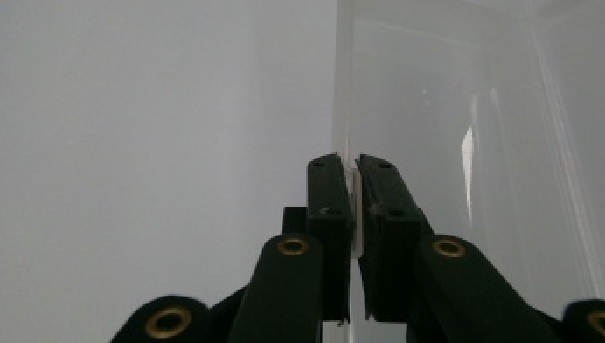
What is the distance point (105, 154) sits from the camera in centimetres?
17.7

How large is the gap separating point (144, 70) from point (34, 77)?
5.5 centimetres

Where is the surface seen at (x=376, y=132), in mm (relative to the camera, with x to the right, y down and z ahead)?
(40, -21, 202)

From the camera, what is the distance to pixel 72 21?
215 mm

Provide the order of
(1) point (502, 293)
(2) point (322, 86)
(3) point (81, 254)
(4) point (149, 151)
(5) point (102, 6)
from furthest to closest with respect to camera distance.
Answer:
(5) point (102, 6) > (2) point (322, 86) > (4) point (149, 151) > (3) point (81, 254) > (1) point (502, 293)

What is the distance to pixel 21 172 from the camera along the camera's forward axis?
0.564ft

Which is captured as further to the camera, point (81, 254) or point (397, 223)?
point (81, 254)

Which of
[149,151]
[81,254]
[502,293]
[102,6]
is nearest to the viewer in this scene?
[502,293]

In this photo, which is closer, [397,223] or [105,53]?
[397,223]

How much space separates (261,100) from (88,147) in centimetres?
8.5

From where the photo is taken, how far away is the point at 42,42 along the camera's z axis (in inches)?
8.15

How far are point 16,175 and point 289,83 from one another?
0.438ft

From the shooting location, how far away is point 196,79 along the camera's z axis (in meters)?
0.20

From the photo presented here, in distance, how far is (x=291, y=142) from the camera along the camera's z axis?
0.602 feet

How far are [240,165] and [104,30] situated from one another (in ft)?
0.39

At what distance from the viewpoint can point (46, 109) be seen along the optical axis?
18.8cm

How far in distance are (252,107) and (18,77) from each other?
0.12 m

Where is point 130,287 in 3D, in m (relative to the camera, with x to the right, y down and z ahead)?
(-0.068, 0.046, 0.151)

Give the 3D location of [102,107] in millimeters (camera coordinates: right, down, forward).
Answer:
(-100, -32, 189)

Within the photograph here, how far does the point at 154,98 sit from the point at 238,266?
0.10 m

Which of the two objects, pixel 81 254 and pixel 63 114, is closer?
pixel 81 254

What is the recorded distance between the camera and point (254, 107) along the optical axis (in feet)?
0.63

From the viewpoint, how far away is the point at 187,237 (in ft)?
0.53
